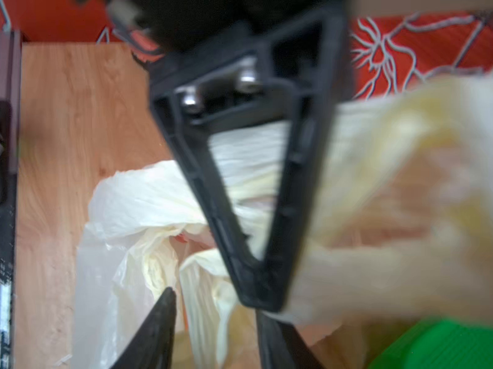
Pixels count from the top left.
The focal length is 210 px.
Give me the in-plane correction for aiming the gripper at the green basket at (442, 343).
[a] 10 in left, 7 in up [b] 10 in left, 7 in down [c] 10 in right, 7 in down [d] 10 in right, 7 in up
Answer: c
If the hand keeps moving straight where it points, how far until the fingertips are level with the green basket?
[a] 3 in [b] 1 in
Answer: a
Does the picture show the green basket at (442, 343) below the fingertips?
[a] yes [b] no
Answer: a
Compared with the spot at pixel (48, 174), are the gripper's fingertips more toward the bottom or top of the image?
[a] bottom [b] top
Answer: a
